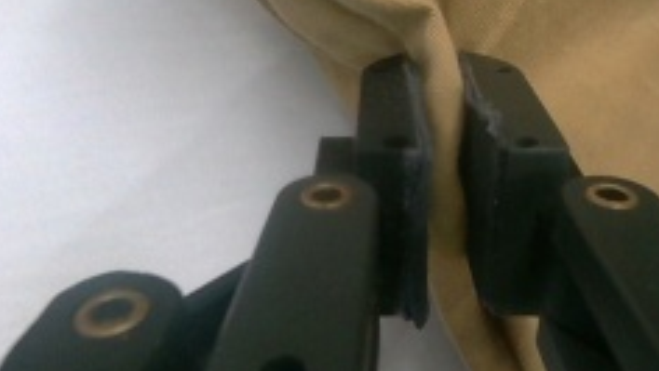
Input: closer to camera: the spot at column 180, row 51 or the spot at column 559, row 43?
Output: spot at column 559, row 43
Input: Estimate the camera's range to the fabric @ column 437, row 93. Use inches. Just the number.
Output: 3.6
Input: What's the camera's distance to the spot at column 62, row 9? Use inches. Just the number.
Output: 5.2
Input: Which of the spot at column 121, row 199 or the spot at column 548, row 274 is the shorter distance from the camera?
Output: spot at column 548, row 274
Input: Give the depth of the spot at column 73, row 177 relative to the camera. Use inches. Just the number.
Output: 4.8
